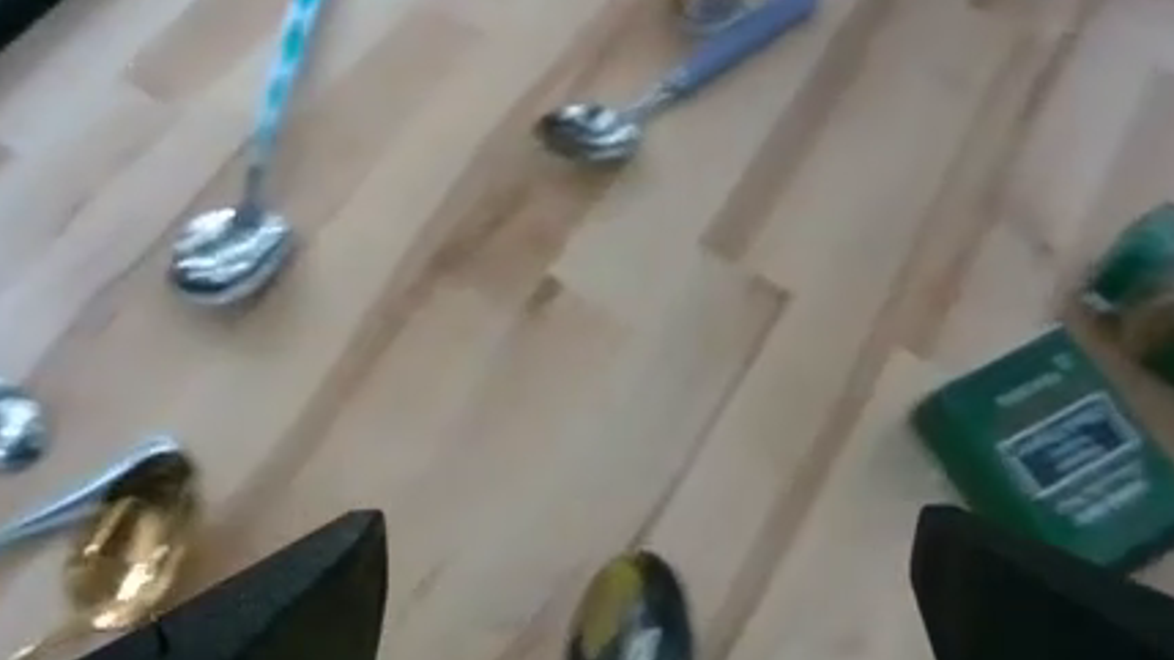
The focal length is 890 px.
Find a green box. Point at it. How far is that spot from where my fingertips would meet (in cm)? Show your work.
Where the fingertips would meet: pixel (656, 544), depth ~ 11.0 cm
Green box: pixel (1054, 464), depth ~ 29.1 cm
Ahead = object depth - fingertip depth = 29.1 - 11.0 = 18.1 cm
Right of the fingertips ~ 14.8 cm
Down from the fingertips ~ 0.6 cm
Distance = sqrt(ahead**2 + right**2 + down**2) = sqrt(18.1**2 + 14.8**2 + 0.6**2) = 23.4 cm
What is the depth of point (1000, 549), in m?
0.091
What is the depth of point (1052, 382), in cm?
30.3
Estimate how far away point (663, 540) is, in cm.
31.1
